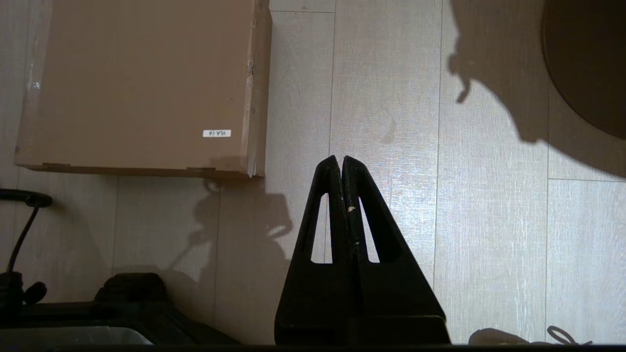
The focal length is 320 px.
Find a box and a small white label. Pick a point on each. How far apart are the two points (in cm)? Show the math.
Box: pixel (146, 98), depth ≈ 43.0 cm
Small white label: pixel (209, 133), depth ≈ 42.1 cm
Offset across the image ≈ 10.3 cm
Depth offset = 43.0 − 42.1 = 0.9 cm
Total distance = √(offset across the image² + depth offset²) = √(10.3² + 0.9²) = 10.3 cm
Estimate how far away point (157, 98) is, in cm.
42.9
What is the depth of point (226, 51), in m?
0.427
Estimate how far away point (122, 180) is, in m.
0.586
